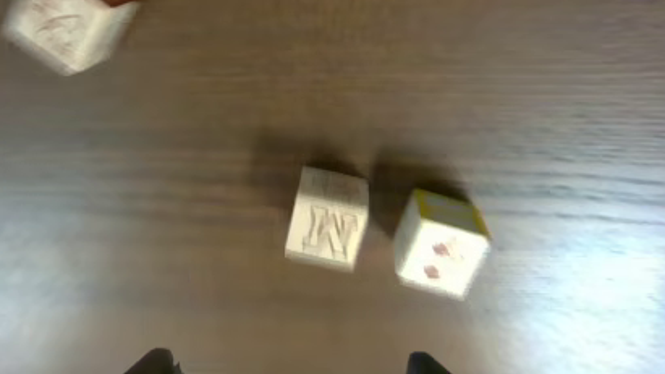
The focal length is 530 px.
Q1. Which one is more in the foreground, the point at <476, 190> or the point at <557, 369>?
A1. point at <476, 190>

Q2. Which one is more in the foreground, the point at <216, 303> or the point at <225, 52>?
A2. point at <225, 52>

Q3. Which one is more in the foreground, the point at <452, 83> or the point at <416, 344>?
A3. point at <452, 83>

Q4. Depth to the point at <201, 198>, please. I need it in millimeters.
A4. 248

